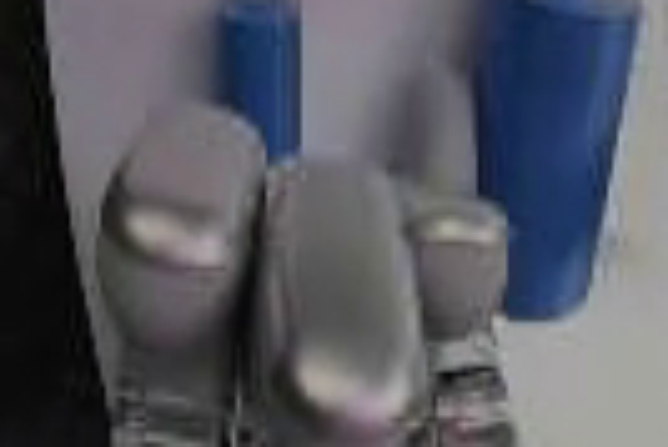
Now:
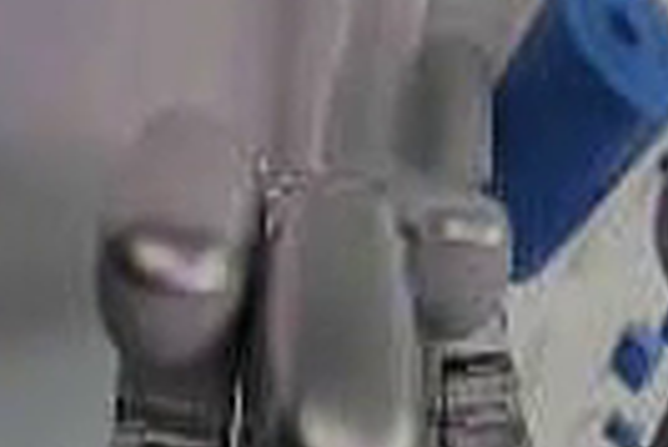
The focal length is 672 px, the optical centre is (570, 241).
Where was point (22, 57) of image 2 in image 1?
[349, 87]
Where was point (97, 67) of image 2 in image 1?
[403, 94]
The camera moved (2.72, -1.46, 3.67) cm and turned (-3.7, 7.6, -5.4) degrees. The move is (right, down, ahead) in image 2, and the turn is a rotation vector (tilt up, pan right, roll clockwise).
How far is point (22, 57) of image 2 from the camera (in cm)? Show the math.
In image 1: (349, 87)
Lens distortion: too large to triangulate
Depth by eye ≈ 8.2 cm
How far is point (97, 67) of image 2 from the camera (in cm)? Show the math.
In image 1: (403, 94)
Lens distortion: too large to triangulate
Depth by eye ≈ 9.2 cm
